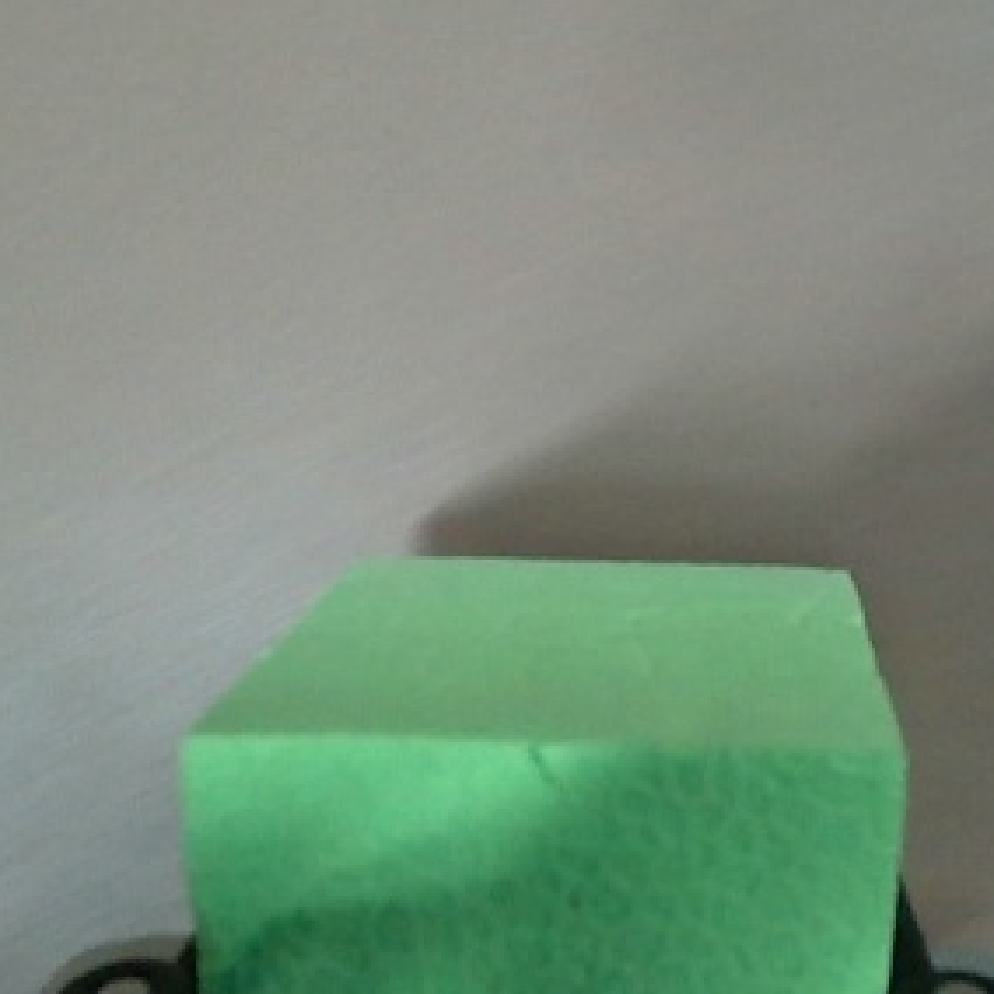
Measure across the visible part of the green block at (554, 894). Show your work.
Actual size ≈ 5.7 cm
Opposite edges: (194, 894), (894, 894)
Apparent size = 894 − 194 = 700 px
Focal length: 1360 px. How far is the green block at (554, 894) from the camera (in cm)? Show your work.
Distance = focal length × actual size ÷ apparent size = 1360 × 5.7 ÷ 700 = 11.1 cm
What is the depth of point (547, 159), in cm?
17.2
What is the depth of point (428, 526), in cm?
17.8
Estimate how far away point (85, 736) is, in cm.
18.5
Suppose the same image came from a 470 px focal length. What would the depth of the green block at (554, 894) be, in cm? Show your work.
Distance = focal length × actual size ÷ apparent size = 470 × 5.7 ÷ 700 = 3.8 cm
